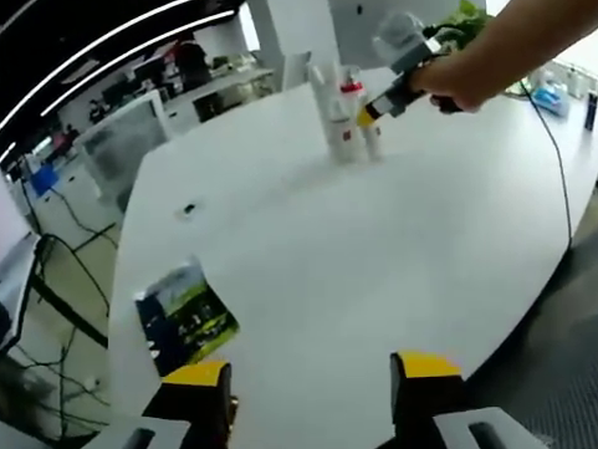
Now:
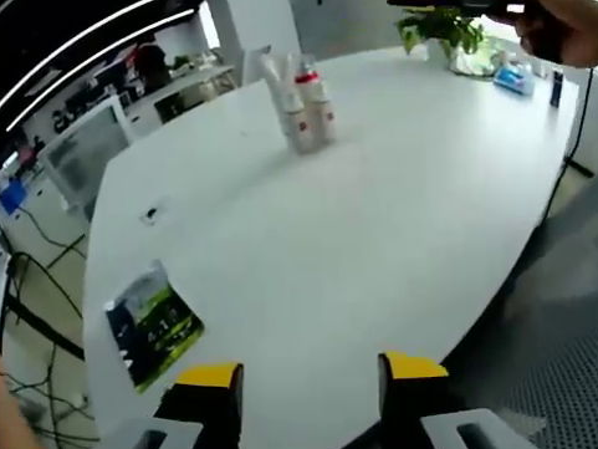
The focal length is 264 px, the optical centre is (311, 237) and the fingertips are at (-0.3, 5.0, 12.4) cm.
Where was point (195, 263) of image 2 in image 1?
[230, 261]
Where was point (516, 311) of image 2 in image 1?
[541, 335]
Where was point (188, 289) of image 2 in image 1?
[223, 286]
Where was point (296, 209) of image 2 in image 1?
[336, 218]
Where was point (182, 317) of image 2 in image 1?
[216, 314]
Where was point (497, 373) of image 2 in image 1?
[521, 393]
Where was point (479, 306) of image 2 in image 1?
[507, 328]
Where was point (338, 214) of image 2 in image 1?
[378, 226]
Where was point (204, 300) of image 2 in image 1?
[239, 299]
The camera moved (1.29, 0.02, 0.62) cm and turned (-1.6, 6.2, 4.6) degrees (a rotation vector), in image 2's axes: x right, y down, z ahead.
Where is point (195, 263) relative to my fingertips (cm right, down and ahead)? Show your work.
In image 1: (230, 261)
Lens distortion: small
Without the rotation = (230, 261) rotated by (1.6, -6.2, -4.6) degrees = (200, 262)
Parallax in x = 200 - 195 = 5 px, too small to triangulate
Depth: about 31.7 cm
Right of the camera: about -15.0 cm
Down from the camera: about 3.3 cm
Offset = (right, down, depth) - fingertips = (-15.0, 3.3, 31.7) - (-0.3, 5.0, 12.4) = (-14.7, -1.7, 19.3) cm
Is that point where the fingertips would close? no
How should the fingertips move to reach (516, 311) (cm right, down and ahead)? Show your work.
In image 1: (541, 335)
Lens distortion: too large to triangulate
Depth: about 19.6 cm
Right of the camera: about 20.4 cm
Down from the camera: about 7.4 cm
Offset = (right, down, depth) - fingertips = (20.4, 7.4, 19.6) - (-0.3, 5.0, 12.4) = (20.7, 2.4, 7.2) cm
Is that point where the fingertips would close? no
